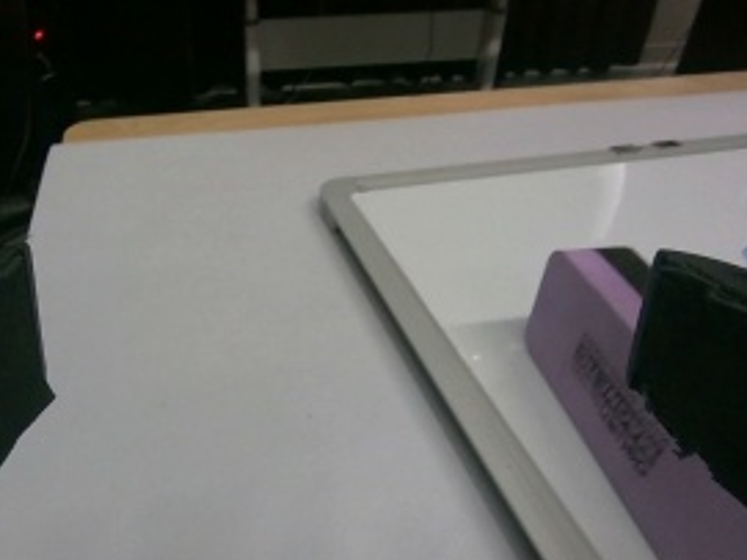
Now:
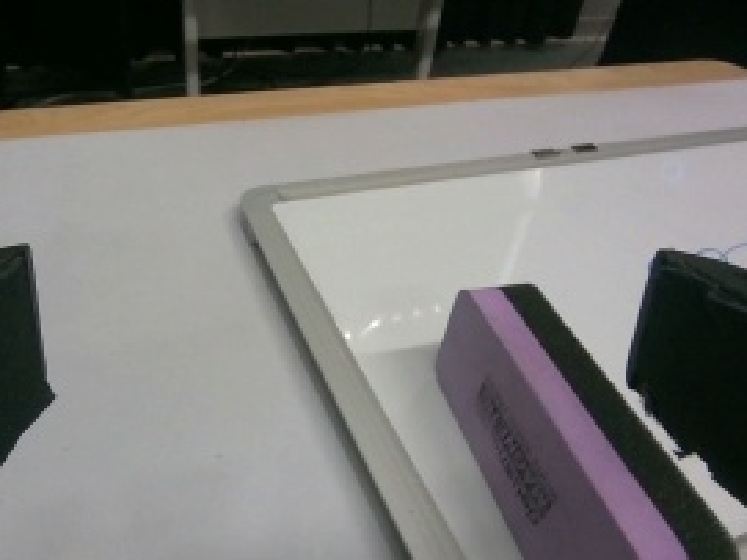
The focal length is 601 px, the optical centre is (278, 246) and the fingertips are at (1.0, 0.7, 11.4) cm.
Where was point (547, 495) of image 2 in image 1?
[656, 442]
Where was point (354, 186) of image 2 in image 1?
[432, 178]
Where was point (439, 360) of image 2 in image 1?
[529, 330]
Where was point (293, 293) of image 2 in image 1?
[377, 272]
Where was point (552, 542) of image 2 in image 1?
[663, 491]
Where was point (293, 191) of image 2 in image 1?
[372, 183]
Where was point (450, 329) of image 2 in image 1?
[541, 296]
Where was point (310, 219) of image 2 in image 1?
[390, 207]
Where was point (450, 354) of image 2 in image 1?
[541, 321]
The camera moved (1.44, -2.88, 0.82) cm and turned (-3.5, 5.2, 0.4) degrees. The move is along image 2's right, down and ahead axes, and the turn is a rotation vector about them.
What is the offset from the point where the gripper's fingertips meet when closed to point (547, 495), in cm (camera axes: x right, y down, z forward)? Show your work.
Same point in image 1: (656, 442)
Lens distortion: small
Without the rotation = (656, 442) rotated by (3.5, -5.2, -0.4) degrees = (579, 391)
Shift in y = 391 - 495 = -104 px
Pixels from centre = 391 - 246 = 145 px
Depth = (focal length * move down - pixels from centre * move ahead) / shift = (601 * (-2.88) - 145 * 0.82) / (-104) = (-1730.88 - 118.9) / (-104) = -1849.78 / (-104) = 17.8 cm
Right of the camera = (x - centre x) * depth / focal length = (547 - 278) * 17.8 / 601 = 8.0 cm
Down from the camera = (y - centre y) * depth / focal length = (495 - 246) * 17.8 / 601 = 7.4 cm
From the fingertips = (right, down, depth) - fingertips = (8.0, 7.4, 17.8) - (1.0, 0.7, 11.4) = (7.0, 6.7, 6.4) cm
Would closing now pinch that exact spot? no
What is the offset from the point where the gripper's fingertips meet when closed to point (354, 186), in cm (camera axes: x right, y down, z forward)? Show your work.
Same point in image 1: (432, 178)
Lens distortion: small
Without the rotation = (432, 178) rotated by (3.5, -5.2, -0.4) degrees = (376, 141)
Shift in y = 141 - 186 = -45 px
Pixels from centre = 141 - 246 = -105 px
Depth = (focal length * move down - pixels from centre * move ahead) / shift = (601 * (-2.88) - (-105) * 0.82) / (-45) = (-1730.88 - (-86.1)) / (-45) = -1644.78 / (-45) = 36.6 cm
Right of the camera = (x - centre x) * depth / focal length = (354 - 278) * 36.6 / 601 = 4.6 cm
Down from the camera = (y - centre y) * depth / focal length = (186 - 246) * 36.6 / 601 = -3.7 cm
From the fingertips = (right, down, depth) - fingertips = (4.6, -3.7, 36.6) - (1.0, 0.7, 11.4) = (3.6, -4.4, 25.2) cm
Would closing now pinch that exact spot? no
